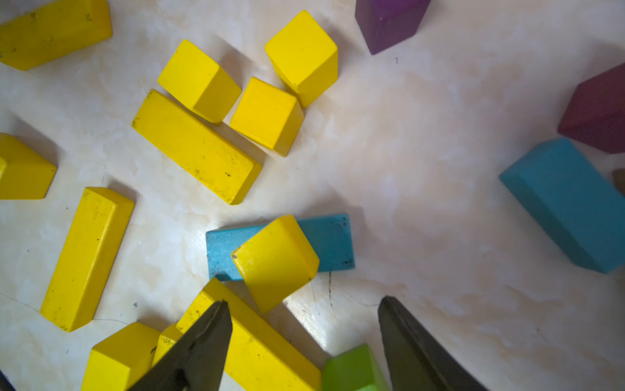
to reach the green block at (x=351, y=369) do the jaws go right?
Yes

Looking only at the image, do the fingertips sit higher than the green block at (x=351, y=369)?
Yes

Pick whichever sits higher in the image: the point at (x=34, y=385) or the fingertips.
The fingertips

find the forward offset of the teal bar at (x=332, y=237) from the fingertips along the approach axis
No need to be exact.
Roughly 4 centimeters

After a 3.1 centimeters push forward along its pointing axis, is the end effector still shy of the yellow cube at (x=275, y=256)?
No

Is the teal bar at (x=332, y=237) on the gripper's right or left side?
Right

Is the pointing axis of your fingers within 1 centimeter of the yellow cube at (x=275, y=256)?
No

